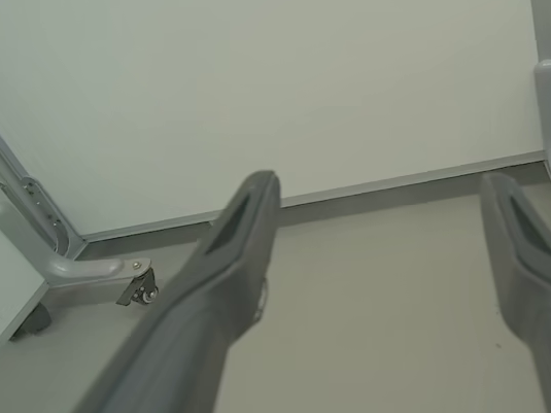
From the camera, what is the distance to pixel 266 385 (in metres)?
0.74

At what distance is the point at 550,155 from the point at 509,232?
0.75m

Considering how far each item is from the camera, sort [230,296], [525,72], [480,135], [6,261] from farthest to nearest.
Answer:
[6,261] > [480,135] > [525,72] > [230,296]

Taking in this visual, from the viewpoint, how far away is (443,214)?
2.791ft

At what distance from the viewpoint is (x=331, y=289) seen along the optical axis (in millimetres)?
828

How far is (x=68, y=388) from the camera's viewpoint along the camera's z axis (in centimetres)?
90.5

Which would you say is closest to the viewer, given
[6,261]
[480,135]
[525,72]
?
[525,72]

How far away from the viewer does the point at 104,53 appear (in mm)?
843

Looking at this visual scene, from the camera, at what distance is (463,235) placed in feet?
2.60

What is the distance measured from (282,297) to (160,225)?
1.085 ft

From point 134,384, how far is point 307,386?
26.66 inches

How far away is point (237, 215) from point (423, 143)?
2.472 ft

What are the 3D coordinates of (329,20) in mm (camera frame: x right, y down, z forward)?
(77, -273, 715)

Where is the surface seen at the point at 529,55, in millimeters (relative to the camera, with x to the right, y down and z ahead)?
(368, -218, 670)

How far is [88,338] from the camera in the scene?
99.0 centimetres

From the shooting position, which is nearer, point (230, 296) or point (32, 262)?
point (230, 296)

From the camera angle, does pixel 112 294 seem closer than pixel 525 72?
No

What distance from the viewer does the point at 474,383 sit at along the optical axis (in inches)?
23.87

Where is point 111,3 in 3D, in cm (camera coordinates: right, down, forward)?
(-24.7, -30.9, 78.5)

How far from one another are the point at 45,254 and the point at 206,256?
994 millimetres

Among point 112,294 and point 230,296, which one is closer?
point 230,296

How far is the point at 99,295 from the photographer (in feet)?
3.49

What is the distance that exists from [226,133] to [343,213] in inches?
10.56
